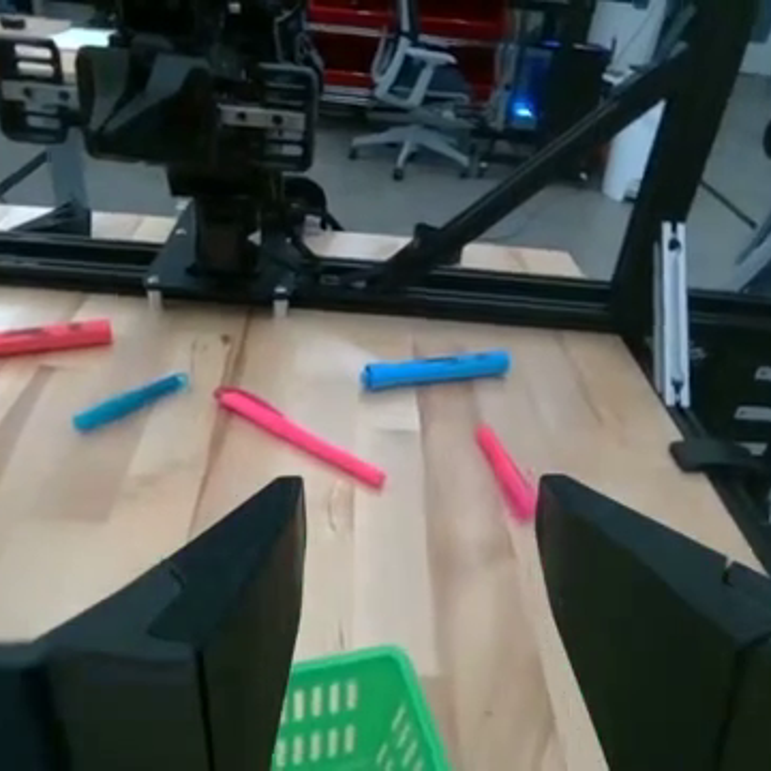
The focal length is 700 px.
Q1. Which horizontal direction in the image must a gripper holding the blue marker at 474,365 go to deliver it to the pink marker at 236,399, left or right?
A1. Left

Q2. After turning this image 90 degrees to the right, is the pink marker at 236,399 in the bottom or top half?
A2. Top

